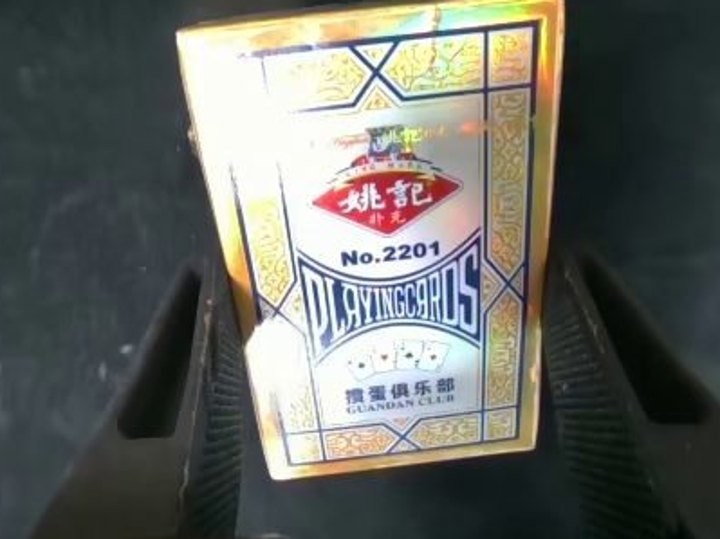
width across the playing-card box: 57 millimetres
the playing-card box camera range: 102 millimetres
